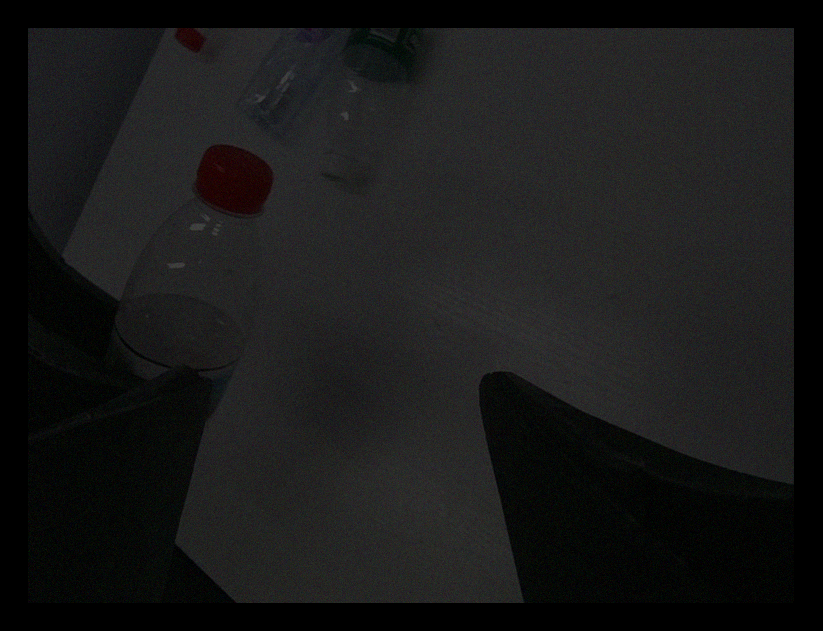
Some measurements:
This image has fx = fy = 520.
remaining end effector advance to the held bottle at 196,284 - 8 centimetres.
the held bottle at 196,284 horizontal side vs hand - Left.
